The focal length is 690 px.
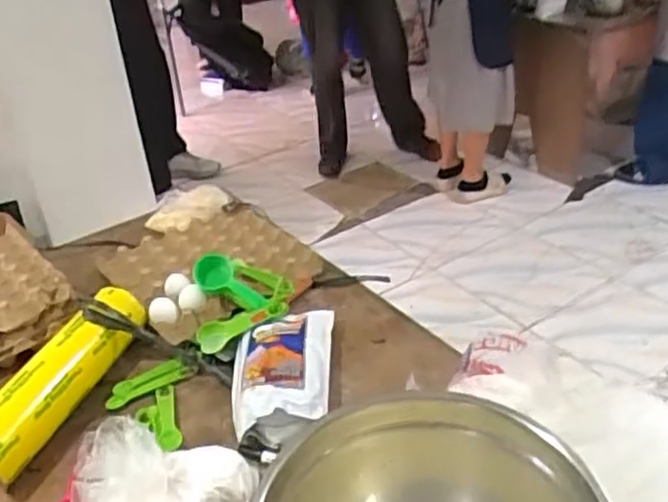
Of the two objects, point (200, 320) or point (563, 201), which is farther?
point (563, 201)

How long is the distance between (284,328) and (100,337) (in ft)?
0.827

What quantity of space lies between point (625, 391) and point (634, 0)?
2211 mm

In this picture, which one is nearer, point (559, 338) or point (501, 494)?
point (501, 494)

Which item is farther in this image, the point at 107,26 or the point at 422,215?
the point at 422,215

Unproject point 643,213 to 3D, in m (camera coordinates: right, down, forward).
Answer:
(1.102, -0.132, 2.453)

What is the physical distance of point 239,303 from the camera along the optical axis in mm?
1057

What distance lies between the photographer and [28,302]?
3.355 feet

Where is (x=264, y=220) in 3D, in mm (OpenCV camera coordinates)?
(-128, -56, 1275)

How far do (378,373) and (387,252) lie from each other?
1.328m

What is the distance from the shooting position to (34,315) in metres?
1.025

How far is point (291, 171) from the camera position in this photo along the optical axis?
280.9 centimetres

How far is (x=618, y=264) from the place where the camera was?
7.206 ft

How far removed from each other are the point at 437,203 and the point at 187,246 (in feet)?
5.118

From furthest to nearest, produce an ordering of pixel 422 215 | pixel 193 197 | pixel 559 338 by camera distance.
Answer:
pixel 422 215 > pixel 559 338 > pixel 193 197

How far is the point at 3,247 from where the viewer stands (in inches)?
45.20

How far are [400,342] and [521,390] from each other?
10.64 inches

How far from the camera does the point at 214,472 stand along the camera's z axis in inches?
29.66

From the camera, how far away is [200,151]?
282.3 centimetres

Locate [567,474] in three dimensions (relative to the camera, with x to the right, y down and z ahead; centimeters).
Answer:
(18.4, 17.6, 55.3)

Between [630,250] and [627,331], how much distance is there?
42.3 cm

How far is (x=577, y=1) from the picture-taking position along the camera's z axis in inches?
101.37

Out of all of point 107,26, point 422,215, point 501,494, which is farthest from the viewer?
point 422,215
